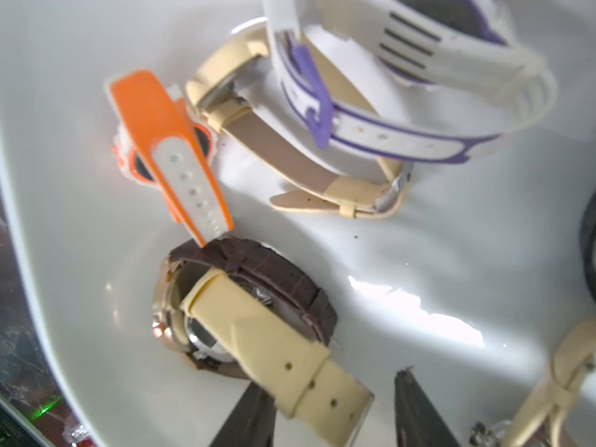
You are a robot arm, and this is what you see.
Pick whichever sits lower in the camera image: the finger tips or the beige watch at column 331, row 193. the finger tips
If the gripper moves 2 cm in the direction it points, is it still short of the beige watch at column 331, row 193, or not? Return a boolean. true
